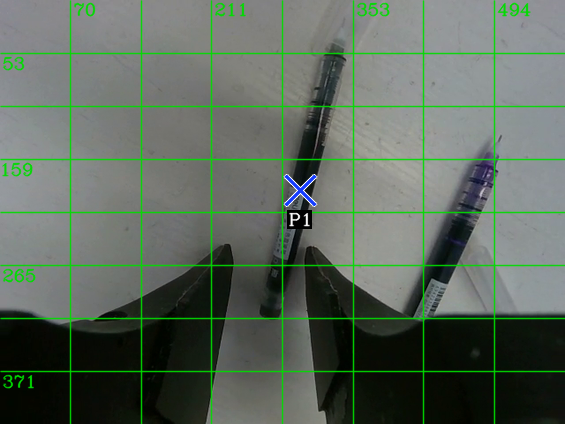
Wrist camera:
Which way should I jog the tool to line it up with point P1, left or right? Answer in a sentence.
For point P1, it's right.

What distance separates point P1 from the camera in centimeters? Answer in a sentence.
The camera is 14 cm from point P1.

